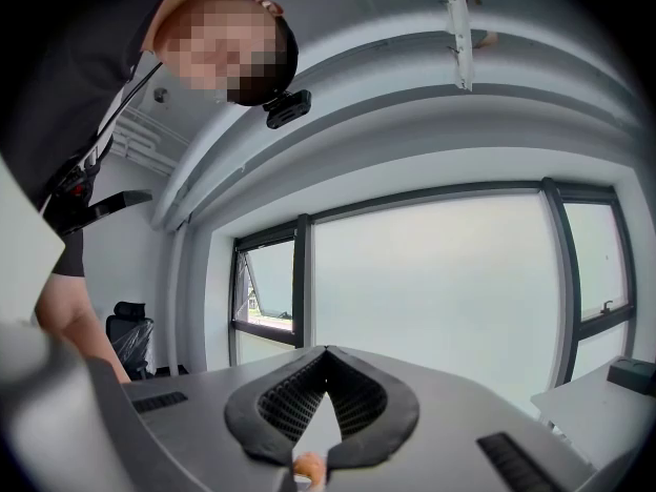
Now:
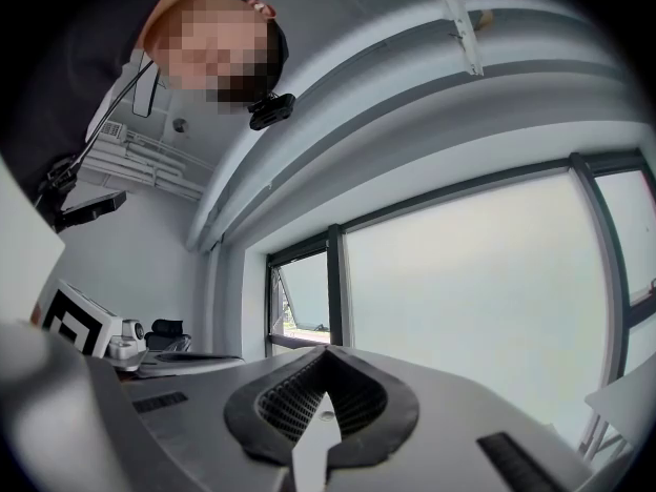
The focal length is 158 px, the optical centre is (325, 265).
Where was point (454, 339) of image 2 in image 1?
[408, 332]
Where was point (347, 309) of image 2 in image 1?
[309, 298]
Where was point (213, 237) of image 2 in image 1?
[180, 216]
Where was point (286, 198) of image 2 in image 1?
[258, 182]
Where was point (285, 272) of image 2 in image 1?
[252, 258]
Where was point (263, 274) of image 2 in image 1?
[229, 259]
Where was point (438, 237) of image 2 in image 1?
[401, 237]
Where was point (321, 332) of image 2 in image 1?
[285, 320]
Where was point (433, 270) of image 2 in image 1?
[393, 267]
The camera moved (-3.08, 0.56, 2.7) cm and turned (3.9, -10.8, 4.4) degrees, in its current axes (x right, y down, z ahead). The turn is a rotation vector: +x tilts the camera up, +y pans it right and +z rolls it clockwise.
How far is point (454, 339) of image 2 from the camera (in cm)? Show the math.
In image 1: (408, 332)
Lens distortion: too large to triangulate
Depth by eye ~ 62.6 cm
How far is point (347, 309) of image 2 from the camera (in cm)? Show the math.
In image 1: (309, 298)
Lens distortion: small
Without the rotation = (309, 298) rotated by (-3.9, 10.8, -4.4) degrees = (342, 309)
Shift in x = 342 - 347 = -5 px, too small to triangulate
Depth by eye ~ 100.4 cm
